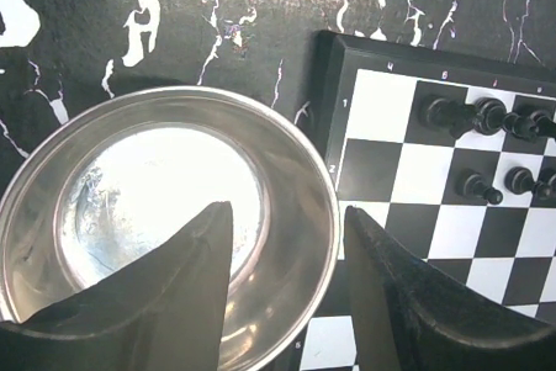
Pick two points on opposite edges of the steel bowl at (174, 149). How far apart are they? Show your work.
Physical size ≈ 13.5 cm
Edge pixels: (17, 174), (330, 275)
Size in the image = √((330 - 17)² + (275 - 174)²) = 329 px
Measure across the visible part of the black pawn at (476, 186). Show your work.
Physical size ≈ 2.3 cm
Edge pixels: (460, 181), (502, 194)
Size in the image = √((502 - 460)² + (194 - 181)²) = 44 px
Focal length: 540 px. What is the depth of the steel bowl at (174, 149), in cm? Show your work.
Depth = focal length × physical size / size in the image = 540 × 13.5 / 329 = 22.2 cm
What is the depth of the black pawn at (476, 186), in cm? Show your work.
Depth = focal length × physical size / size in the image = 540 × 2.3 / 44 = 28.2 cm
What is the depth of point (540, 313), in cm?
34.0
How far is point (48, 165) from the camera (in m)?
0.194
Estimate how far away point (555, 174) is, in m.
0.305
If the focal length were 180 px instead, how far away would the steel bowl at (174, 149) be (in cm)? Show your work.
Depth = focal length × physical size / size in the image = 180 × 13.5 / 329 = 7.4 cm
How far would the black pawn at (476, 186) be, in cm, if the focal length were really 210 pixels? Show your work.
Depth = focal length × physical size / size in the image = 210 × 2.3 / 44 = 11.0 cm
